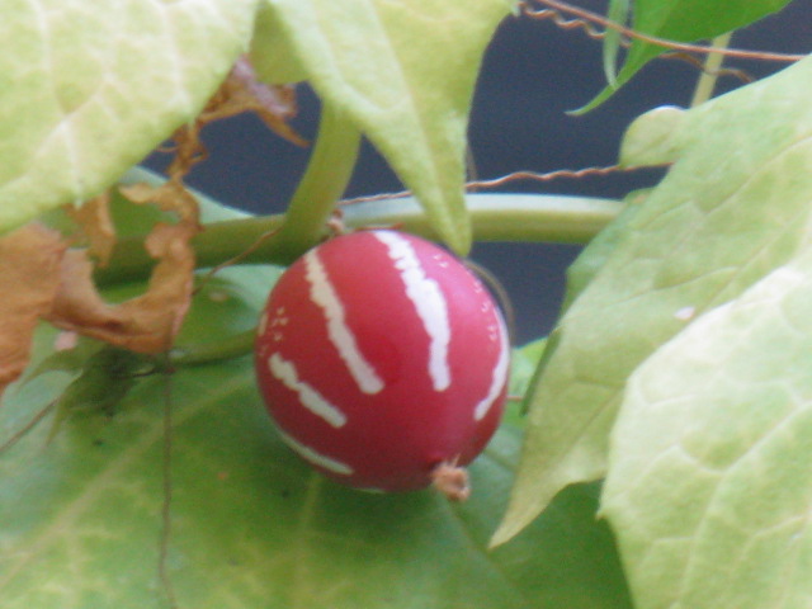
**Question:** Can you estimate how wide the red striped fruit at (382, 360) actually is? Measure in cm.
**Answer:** 2.0

